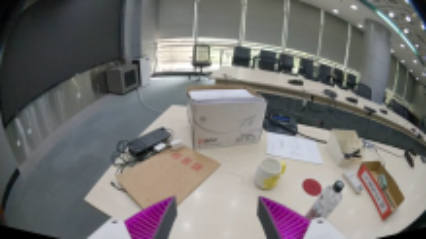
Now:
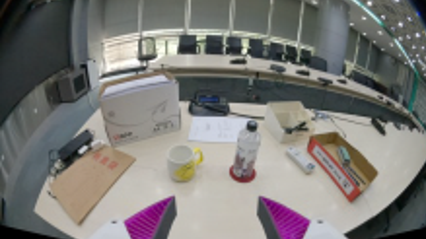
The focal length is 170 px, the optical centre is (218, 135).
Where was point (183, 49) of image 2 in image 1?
[237, 61]
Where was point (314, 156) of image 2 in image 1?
[362, 179]
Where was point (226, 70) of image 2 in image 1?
[285, 90]
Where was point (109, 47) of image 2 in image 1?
[162, 48]
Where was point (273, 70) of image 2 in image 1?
[327, 95]
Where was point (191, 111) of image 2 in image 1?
[265, 127]
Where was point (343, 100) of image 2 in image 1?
[382, 129]
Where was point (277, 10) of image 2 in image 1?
[327, 31]
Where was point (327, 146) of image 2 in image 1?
[372, 173]
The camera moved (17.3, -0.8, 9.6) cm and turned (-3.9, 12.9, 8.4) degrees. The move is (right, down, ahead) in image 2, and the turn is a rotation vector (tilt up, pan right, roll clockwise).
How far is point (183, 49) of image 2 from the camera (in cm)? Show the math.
In image 1: (237, 61)
Lens distortion: too large to triangulate
Depth ≈ 411.3 cm
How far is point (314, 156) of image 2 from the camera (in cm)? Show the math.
In image 1: (362, 179)
Lens distortion: too large to triangulate
Depth ≈ 64.1 cm
